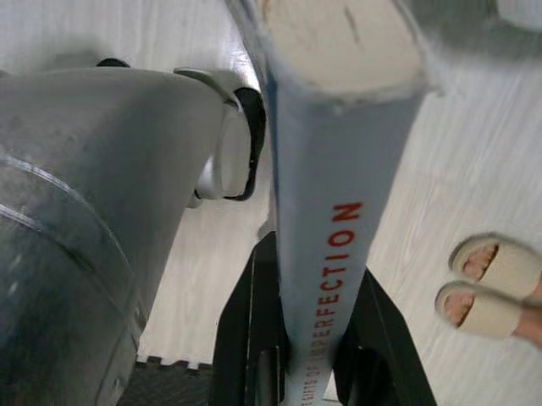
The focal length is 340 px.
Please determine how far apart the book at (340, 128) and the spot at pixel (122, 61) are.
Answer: 591 mm
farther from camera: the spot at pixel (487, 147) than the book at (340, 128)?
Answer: yes
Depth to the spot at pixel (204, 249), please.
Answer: 654 mm
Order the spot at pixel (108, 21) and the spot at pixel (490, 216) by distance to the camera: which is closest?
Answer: the spot at pixel (108, 21)
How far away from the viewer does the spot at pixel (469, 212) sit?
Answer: 631 mm
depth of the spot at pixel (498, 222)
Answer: 640 mm
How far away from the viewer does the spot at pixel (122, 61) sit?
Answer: 538 mm
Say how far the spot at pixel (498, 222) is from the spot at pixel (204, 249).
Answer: 557 mm
